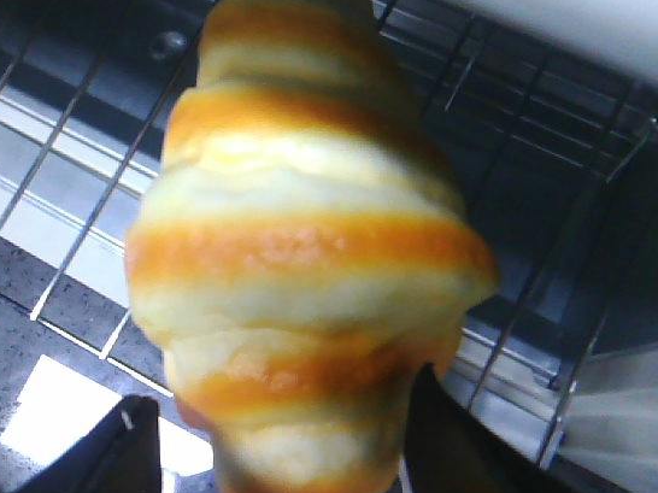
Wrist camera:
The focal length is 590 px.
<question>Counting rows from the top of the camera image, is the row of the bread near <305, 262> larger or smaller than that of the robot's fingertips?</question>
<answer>Smaller.</answer>
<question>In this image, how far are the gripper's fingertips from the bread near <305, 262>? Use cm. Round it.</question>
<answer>About 4cm.</answer>
